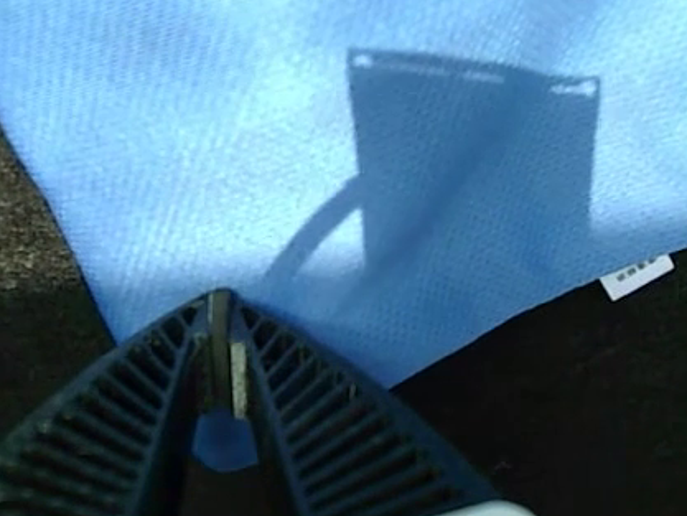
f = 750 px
which of pixel <518, 487> and the blue shirt at <442, 25> does the camera see from farther away
A) the blue shirt at <442, 25>
B) pixel <518, 487>
B)
How far away does pixel <532, 37> sit from the point where this was shot?
A) 4.0 centimetres
B) 12.9 centimetres
C) 7.1 centimetres
D) 2.2 centimetres
B)
Find the depth of pixel <575, 394>.
A) 17.4 centimetres
B) 32.3 centimetres
C) 110.8 centimetres
D) 59.8 centimetres
A)
Farther one, pixel <327, 381> or pixel <453, 323>?
A) pixel <327, 381>
B) pixel <453, 323>
B)
i need the depth for pixel <262, 241>
A) 60.0 centimetres
B) 13.5 centimetres
C) 28.5 centimetres
D) 126.5 centimetres
B)
Could you estimate how far pixel <686, 267> is from the camera?
A) 1.6 centimetres
B) 3.4 centimetres
C) 16.2 centimetres
D) 7.4 centimetres
C)
